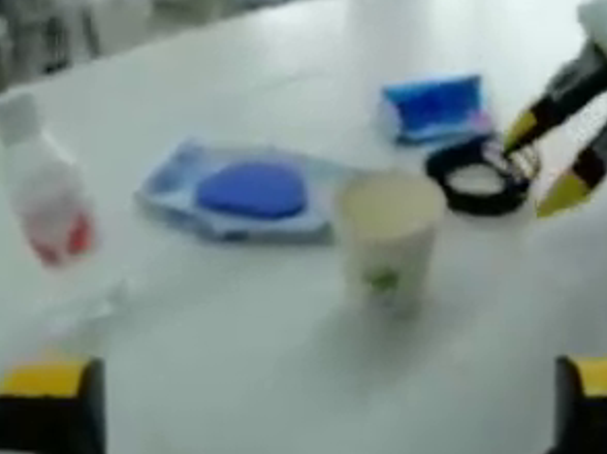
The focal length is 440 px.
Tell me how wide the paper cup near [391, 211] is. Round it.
Best guess: 6 cm.
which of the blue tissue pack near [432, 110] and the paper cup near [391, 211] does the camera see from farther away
The blue tissue pack sits farther back.
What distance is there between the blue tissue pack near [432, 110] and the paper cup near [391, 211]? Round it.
Straight line: 28 cm.
